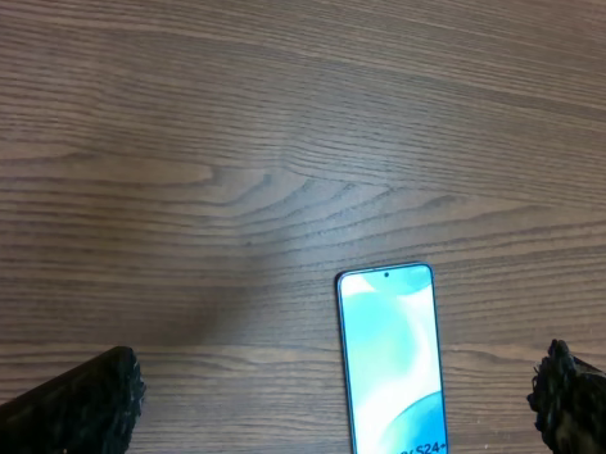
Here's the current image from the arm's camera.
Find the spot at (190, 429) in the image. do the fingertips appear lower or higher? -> The fingertips are higher in the image.
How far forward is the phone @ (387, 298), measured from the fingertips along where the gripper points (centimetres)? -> Close to 18.3 cm.
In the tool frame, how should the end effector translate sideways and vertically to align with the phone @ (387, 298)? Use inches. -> Shift 1.2 in to the right and 4.5 in down.
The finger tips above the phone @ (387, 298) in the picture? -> No.
